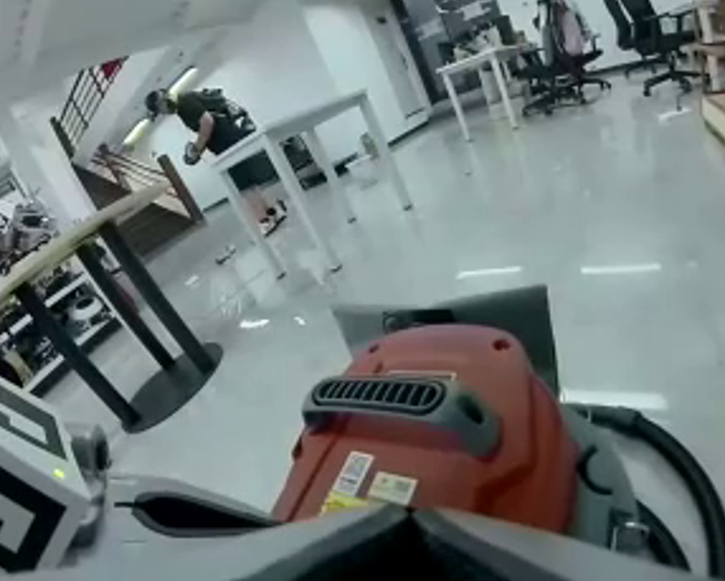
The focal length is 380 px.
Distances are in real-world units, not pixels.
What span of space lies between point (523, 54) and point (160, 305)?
183.81 inches

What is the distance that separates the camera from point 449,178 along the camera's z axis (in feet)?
8.44

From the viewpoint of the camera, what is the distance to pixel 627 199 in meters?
1.26

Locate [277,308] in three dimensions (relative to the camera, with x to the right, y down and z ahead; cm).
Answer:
(-41.9, 8.5, 187.1)

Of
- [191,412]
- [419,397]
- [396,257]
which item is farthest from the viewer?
[396,257]

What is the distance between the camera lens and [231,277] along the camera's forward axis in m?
2.84

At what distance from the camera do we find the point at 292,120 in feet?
5.54

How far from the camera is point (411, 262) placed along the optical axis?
161.8 centimetres

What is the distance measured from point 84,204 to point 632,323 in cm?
648.9

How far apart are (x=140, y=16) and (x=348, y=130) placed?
2976mm

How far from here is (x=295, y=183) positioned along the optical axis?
173.9cm

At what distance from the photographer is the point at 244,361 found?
5.040 feet

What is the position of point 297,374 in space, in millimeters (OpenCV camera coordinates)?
(-219, 278, 1256)

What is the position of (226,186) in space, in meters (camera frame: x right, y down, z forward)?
(-0.737, -0.563, 2.015)

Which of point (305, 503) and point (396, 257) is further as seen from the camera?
point (396, 257)

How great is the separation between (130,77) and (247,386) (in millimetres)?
5937

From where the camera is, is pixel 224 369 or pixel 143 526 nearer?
pixel 143 526

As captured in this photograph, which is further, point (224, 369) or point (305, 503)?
point (224, 369)

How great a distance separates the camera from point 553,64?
10.168 ft

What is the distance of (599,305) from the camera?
0.85 meters

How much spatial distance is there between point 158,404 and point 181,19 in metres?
4.84

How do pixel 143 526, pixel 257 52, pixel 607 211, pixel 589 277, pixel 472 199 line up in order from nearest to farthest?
pixel 143 526, pixel 589 277, pixel 607 211, pixel 472 199, pixel 257 52

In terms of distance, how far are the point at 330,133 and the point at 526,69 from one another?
2.88 meters
